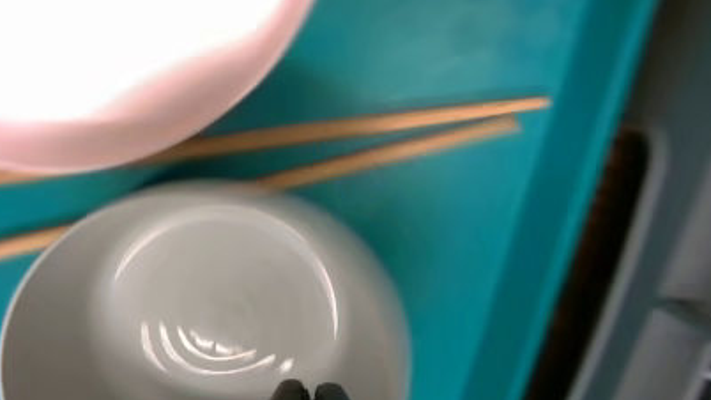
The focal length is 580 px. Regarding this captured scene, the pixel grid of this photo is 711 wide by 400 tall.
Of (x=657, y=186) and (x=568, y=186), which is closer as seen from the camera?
(x=657, y=186)

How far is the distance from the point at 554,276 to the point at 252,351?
11.2 centimetres

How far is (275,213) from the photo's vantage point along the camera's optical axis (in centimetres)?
20.2

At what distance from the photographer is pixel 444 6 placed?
0.203 meters

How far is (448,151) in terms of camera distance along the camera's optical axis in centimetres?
21.1

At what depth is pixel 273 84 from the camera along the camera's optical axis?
203 millimetres

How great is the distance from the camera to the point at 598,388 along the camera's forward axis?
18.4cm

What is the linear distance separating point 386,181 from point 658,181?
0.086 meters

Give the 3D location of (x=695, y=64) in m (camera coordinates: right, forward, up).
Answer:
(0.103, 0.184, 0.041)

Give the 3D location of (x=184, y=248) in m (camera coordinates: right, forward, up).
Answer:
(-0.061, 0.200, -0.017)

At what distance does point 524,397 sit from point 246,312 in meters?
0.107

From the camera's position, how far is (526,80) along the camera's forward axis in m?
0.210

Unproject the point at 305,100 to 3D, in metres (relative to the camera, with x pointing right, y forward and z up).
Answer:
(-0.018, 0.204, 0.036)

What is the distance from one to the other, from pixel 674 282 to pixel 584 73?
7.8 cm

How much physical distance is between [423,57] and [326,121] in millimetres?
41

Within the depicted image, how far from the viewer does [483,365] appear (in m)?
0.222

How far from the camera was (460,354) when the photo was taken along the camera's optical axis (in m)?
0.224

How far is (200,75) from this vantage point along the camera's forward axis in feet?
0.639

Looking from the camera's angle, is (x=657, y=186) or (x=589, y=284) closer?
(x=657, y=186)

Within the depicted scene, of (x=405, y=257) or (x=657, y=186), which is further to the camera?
(x=405, y=257)

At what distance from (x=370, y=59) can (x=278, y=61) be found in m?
0.032
